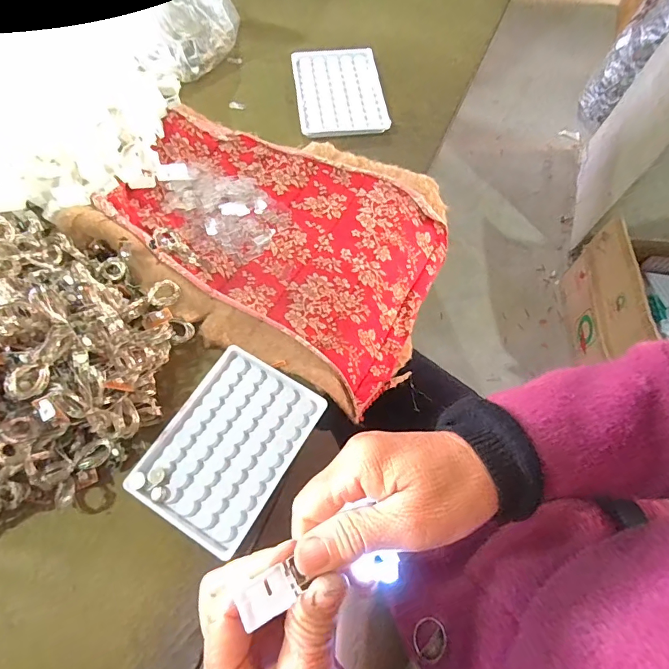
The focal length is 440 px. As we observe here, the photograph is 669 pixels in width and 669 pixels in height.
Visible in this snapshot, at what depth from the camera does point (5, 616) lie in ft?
0.903

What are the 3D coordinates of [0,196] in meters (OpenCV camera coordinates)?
(-0.281, -0.116, 0.367)

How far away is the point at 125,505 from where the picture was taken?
1.010 ft

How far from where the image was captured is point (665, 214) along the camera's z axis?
1.037m

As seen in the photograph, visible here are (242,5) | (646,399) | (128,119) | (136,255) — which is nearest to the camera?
(646,399)

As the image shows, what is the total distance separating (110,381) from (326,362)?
15.7 cm

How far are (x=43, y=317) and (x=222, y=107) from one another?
0.322 metres

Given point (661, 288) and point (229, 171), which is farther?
point (661, 288)

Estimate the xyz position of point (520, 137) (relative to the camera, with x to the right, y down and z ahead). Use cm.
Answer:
(63.5, -67.4, 148.9)

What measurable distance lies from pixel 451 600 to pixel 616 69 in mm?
1702

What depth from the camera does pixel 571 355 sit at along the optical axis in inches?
43.68

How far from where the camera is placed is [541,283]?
1.228 m

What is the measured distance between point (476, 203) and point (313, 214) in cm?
109.2

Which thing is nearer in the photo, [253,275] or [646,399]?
[646,399]

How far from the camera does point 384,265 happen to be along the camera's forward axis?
1.302 feet

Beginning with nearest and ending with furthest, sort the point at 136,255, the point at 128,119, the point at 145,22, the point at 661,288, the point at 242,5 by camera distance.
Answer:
the point at 136,255, the point at 128,119, the point at 145,22, the point at 242,5, the point at 661,288

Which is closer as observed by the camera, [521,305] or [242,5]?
[242,5]

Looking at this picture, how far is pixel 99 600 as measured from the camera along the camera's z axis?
282 mm

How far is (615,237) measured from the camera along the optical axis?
980mm

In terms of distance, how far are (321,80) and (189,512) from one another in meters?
0.463

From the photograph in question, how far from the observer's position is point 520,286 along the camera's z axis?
1.211m

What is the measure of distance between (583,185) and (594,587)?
137.5 cm

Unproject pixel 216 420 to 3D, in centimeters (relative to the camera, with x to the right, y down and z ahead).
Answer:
(-9.0, 6.6, 33.5)
